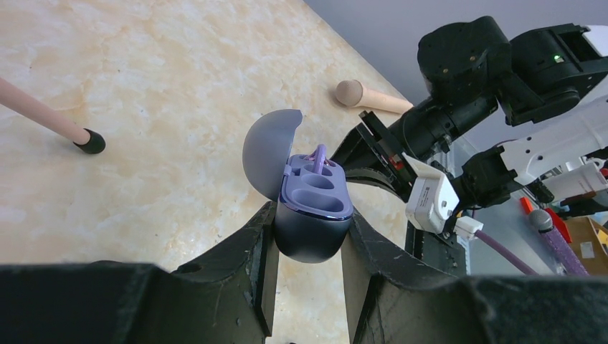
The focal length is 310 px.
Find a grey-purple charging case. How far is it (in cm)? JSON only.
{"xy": [309, 193], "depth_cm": 11.3}
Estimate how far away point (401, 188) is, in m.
0.329
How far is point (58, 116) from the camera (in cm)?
22.8
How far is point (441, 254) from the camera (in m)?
0.538
